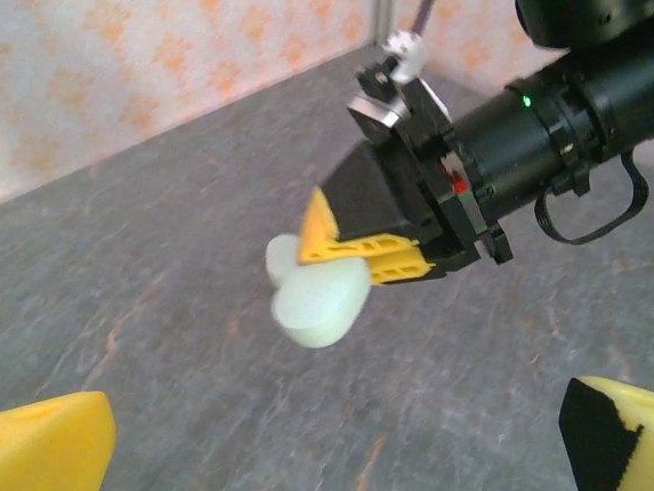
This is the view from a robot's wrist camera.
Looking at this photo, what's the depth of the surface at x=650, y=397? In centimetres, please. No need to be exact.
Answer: Approx. 8 centimetres.
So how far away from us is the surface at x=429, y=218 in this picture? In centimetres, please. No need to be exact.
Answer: Approx. 21 centimetres.
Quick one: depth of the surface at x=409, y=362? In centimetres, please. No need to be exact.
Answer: Approx. 41 centimetres.
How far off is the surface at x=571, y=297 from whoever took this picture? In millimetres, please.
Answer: Approx. 455 millimetres.
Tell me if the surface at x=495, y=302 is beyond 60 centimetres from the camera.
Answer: No.
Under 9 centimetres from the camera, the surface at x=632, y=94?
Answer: No.
